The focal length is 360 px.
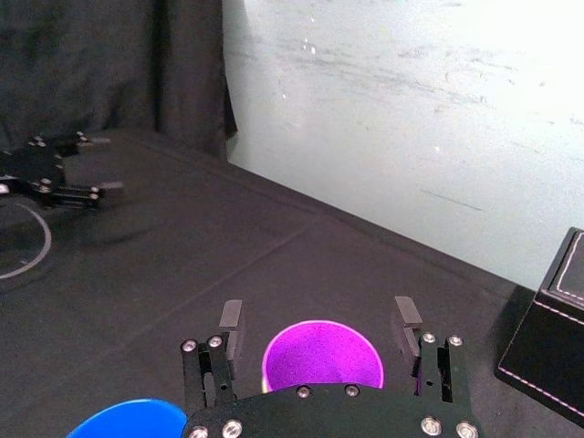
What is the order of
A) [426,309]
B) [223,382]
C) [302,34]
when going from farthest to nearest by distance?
[302,34], [426,309], [223,382]

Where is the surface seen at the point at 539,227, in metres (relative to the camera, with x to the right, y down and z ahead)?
(0.413, 0.005, 0.603)

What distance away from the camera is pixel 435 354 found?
14.9 centimetres

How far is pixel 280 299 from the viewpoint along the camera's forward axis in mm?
368

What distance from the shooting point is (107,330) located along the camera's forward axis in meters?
0.321

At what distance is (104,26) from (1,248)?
0.520 meters

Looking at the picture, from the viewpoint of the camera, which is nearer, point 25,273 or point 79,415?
point 79,415

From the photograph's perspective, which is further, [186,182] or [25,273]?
[186,182]

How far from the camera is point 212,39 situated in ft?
2.644

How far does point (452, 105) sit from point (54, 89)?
29.81 inches

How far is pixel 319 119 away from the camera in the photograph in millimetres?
841

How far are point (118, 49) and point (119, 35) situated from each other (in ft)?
0.092

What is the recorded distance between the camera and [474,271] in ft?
1.385

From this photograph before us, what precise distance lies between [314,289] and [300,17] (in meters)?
0.651

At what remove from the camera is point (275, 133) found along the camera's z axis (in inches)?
37.72

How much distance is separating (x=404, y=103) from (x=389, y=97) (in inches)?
1.38

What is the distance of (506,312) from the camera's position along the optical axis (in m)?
0.366

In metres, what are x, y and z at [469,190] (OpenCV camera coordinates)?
(0.321, -0.064, 0.661)

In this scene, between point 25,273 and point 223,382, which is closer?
point 223,382

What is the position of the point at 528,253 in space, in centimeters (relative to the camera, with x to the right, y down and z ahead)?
(41.2, 5.0, 62.9)

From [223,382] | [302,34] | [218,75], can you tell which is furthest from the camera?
[218,75]

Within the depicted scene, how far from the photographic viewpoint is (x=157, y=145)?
29.10 inches

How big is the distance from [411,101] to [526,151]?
0.215 m
